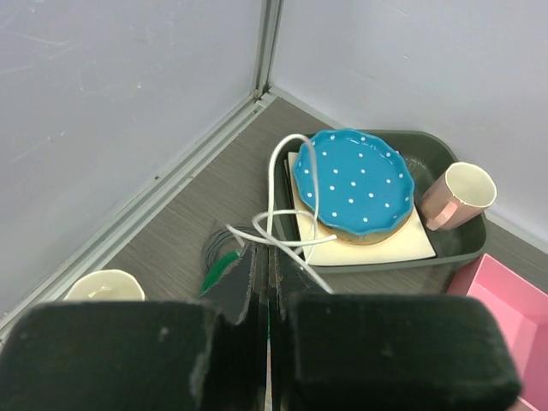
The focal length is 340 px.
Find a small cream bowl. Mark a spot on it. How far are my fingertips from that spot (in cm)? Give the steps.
Where the fingertips would meet: pixel (267, 248), depth: about 14.9 cm
Small cream bowl: pixel (103, 287), depth: about 36.3 cm
Forward = object depth - fingertip depth = 36.3 - 14.9 = 21.4 cm
Right of the fingertips: about -18.3 cm
Down from the fingertips: about 6.9 cm
Total distance = sqrt(forward^2 + right^2 + down^2) = sqrt(21.4^2 + (-18.3)^2 + 6.9^2) = 29.0 cm
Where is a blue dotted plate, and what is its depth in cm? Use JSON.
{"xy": [355, 184], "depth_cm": 54.0}
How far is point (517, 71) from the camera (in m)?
0.475
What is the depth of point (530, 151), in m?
0.541
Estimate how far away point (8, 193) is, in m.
0.367
